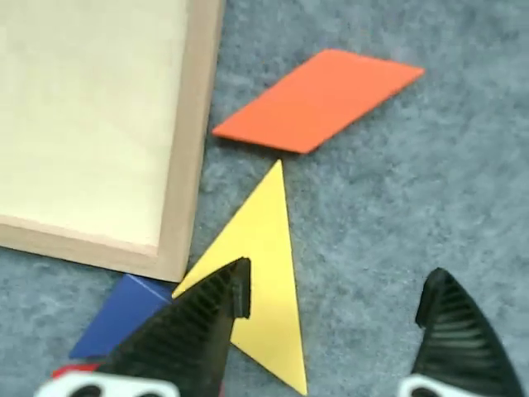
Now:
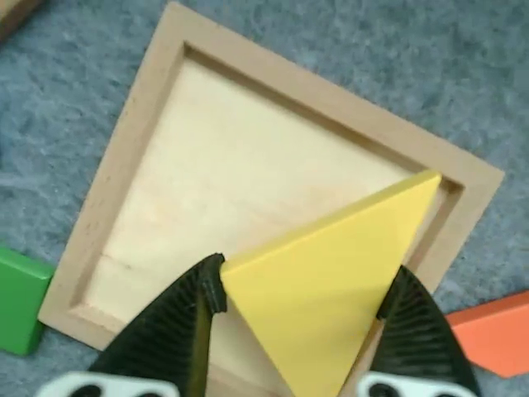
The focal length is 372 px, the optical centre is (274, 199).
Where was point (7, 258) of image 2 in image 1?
out of view
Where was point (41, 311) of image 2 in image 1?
out of view
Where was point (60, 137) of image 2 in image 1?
out of view
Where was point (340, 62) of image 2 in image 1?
out of view
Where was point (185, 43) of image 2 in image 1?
out of view
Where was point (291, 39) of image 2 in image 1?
out of view
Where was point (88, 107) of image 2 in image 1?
out of view
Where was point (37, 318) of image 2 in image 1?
out of view
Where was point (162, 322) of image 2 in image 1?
on the gripper
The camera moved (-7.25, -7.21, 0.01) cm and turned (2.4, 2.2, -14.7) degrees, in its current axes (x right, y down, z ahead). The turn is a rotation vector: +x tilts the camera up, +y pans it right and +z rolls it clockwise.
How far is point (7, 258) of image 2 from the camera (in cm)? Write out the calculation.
Match in image 1: out of view, so can't triangulate
Estimated depth: about 13.5 cm
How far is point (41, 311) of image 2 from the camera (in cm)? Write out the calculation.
Match in image 1: out of view, so can't triangulate
Estimated depth: about 13.6 cm
